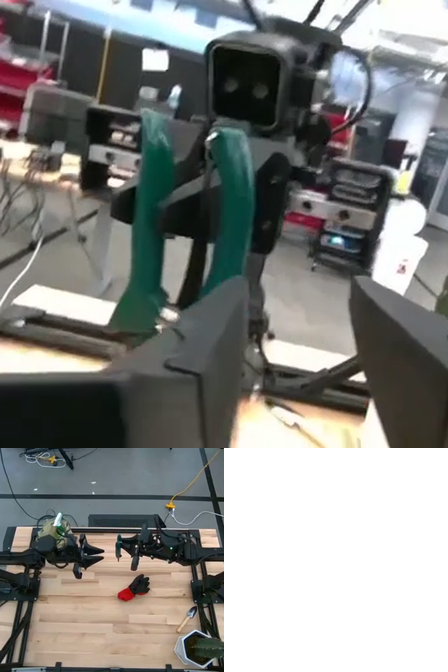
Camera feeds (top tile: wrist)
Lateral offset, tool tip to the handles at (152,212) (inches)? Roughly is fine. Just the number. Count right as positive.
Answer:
-2
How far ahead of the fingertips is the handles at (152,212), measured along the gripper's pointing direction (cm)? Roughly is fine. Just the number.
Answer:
5
